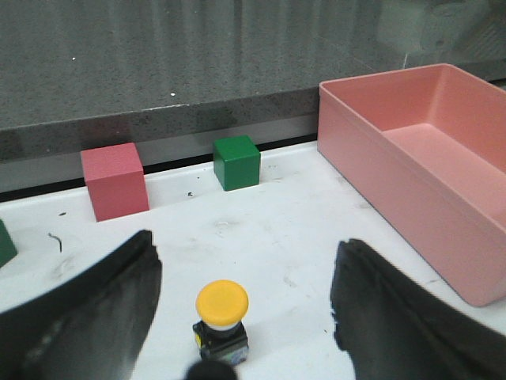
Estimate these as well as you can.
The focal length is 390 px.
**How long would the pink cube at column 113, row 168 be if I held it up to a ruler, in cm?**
8.1 centimetres

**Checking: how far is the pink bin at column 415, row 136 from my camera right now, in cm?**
61.9 centimetres

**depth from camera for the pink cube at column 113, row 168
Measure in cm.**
42.4 centimetres

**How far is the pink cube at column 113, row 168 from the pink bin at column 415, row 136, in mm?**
456 millimetres

